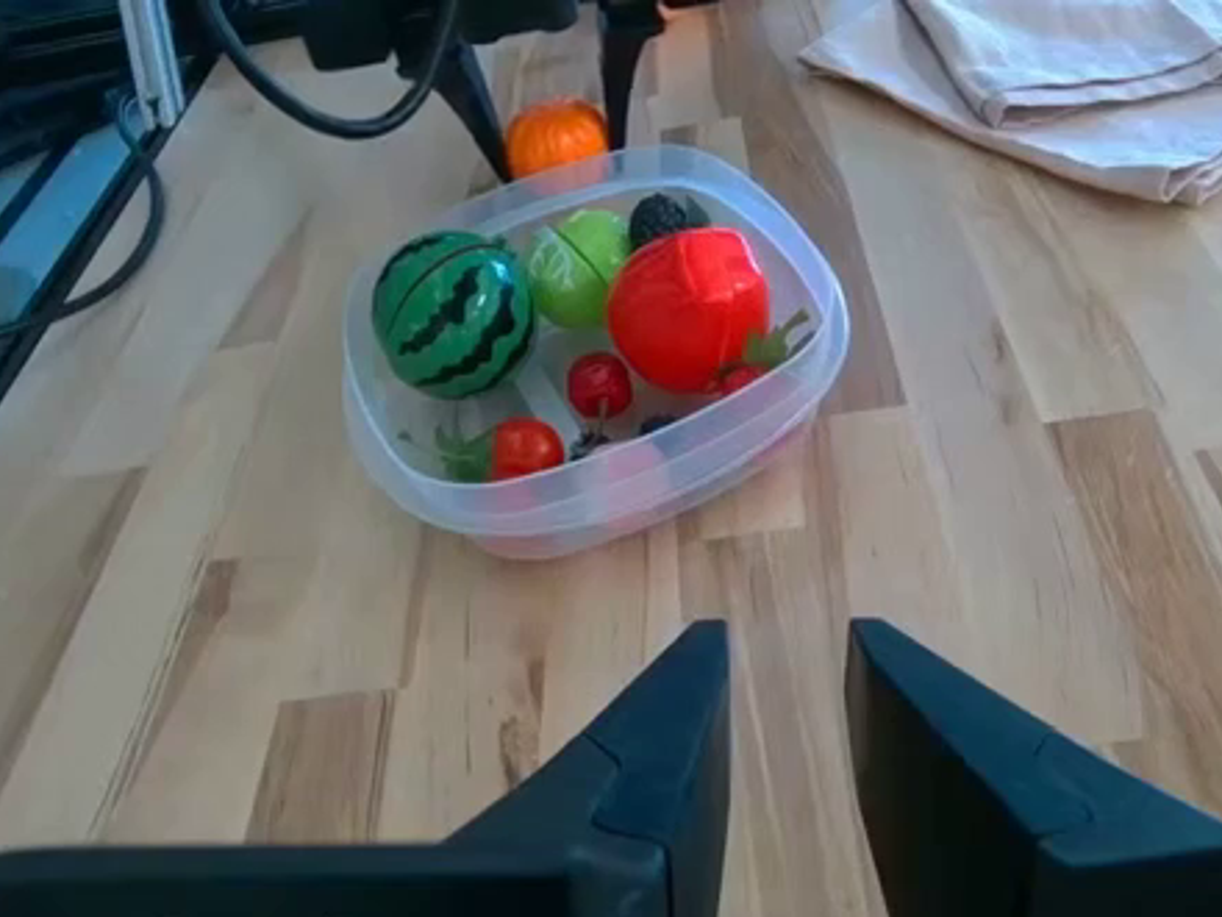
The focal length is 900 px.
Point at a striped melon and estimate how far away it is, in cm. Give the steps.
Position in the image: (454, 315)
Edges: (427, 238), (478, 391)
Apparent span = √((478 - 427)² + (391 - 238)²) = 161 px
True span ≈ 5.6 cm
Depth = focal length · true span / apparent span = 900 · 5.6 / 161 = 31.3 cm
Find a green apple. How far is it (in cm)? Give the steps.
Position in the image: (581, 245)
Edges: (553, 320), (593, 210)
Apparent span = √((593 - 553)² + (320 - 210)²) = 117 px
True span ≈ 4.4 cm
Depth = focal length · true span / apparent span = 900 · 4.4 / 117 = 33.8 cm
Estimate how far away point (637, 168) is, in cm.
36.9
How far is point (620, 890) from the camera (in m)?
0.045
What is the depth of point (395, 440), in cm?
32.4
